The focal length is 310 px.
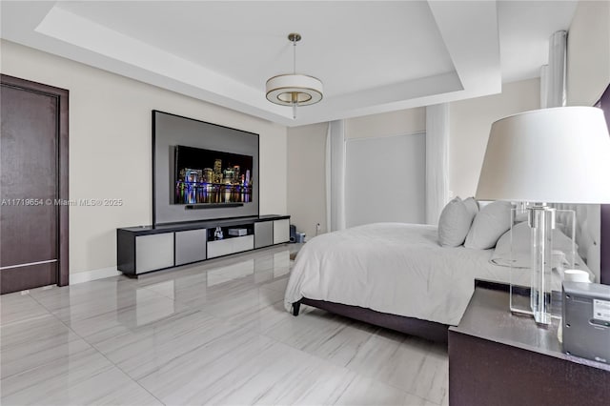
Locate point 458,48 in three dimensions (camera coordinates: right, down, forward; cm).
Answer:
(147, -148, 292)

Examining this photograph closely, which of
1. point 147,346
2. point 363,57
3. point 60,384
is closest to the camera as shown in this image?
point 60,384

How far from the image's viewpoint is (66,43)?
111 inches

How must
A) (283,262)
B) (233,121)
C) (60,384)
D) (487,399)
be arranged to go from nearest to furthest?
(487,399)
(60,384)
(283,262)
(233,121)

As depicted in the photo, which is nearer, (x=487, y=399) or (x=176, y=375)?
(x=487, y=399)

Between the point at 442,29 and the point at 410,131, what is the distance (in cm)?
259

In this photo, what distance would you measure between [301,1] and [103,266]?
359 centimetres

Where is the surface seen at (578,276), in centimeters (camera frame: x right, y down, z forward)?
(79, 21, 89)

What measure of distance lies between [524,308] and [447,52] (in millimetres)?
3346

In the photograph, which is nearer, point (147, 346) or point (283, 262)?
point (147, 346)

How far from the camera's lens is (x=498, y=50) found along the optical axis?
9.59 ft

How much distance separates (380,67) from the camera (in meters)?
3.96

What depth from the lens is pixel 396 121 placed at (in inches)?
208

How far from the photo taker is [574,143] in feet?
2.61

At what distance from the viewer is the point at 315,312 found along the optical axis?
2652 mm

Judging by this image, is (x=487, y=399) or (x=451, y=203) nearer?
(x=487, y=399)

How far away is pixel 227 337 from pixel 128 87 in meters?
3.41

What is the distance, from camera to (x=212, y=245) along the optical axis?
4.44 m

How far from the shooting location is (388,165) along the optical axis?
213 inches

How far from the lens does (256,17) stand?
2891 mm

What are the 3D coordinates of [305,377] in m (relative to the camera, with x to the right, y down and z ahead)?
(0.00, 0.97, 1.70)

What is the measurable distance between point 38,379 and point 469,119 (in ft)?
17.6

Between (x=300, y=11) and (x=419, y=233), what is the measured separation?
2.30 metres
